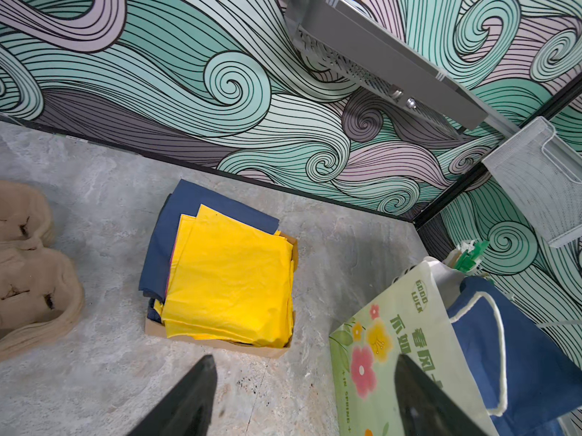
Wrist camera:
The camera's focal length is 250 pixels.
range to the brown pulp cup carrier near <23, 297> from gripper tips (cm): 39.0
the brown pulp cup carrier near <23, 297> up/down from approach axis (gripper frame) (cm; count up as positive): -11.5
